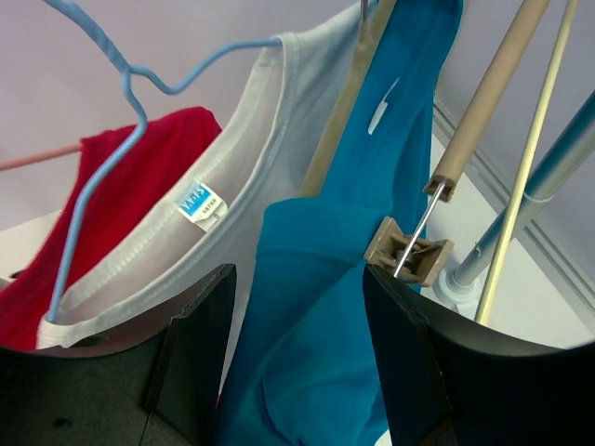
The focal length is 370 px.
Question: How far away from the viewer does the spot at pixel (86, 49) sit? Use a full sentence.
Answer: From the lens, the spot at pixel (86, 49) is about 43.7 centimetres away.

Question: Work out how far the spot at pixel (332, 276) is from the spot at pixel (500, 75). Use a full sentence.
Answer: Going straight from the spot at pixel (332, 276) to the spot at pixel (500, 75) covers 12.4 centimetres.

Question: If I drew a straight line from the spot at pixel (86, 49) to the spot at pixel (218, 172), how long would it be? Use a full sentence.
Answer: Measured in 3D, the distance from the spot at pixel (86, 49) to the spot at pixel (218, 172) is 33.1 centimetres.

Question: From the camera's point of view, is the spot at pixel (509, 188) more than 130 centimetres away?
Answer: no

Question: From the camera, how far is the spot at pixel (51, 431)? Use a full sentence.
Answer: From where the picture was taken, the spot at pixel (51, 431) is about 4.7 centimetres away.

Question: Depth comparison between the spot at pixel (218, 172) and the spot at pixel (500, 75): which is farther? Use a full sentence.
Answer: Between the spot at pixel (218, 172) and the spot at pixel (500, 75), the one lying at greater depth is the spot at pixel (218, 172).

